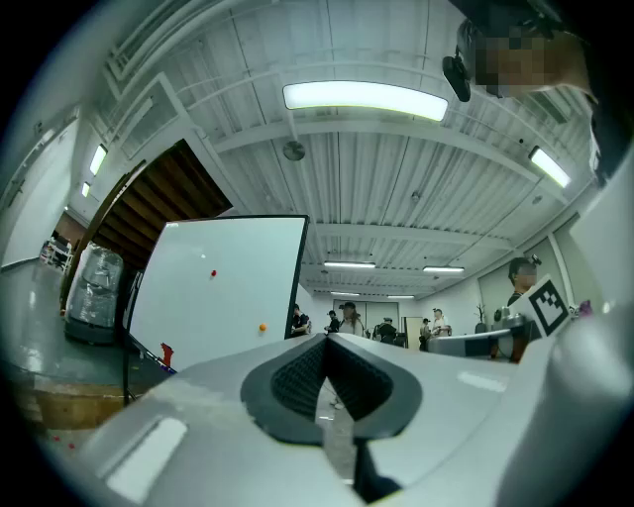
Q: depth from camera for the whiteboard located at (x=218, y=288)
Give it in m. Number only.
A: 0.60
Q: please estimate depth for the point at (x=251, y=210)
Give it in m. Number only.
A: 2.22
Q: Say the depth of the point at (x=370, y=257). Give it in m. Number only.
A: 3.65
Q: How much further away from here is the point at (x=389, y=215) than the point at (x=383, y=181), in m? Number only.
A: 0.54
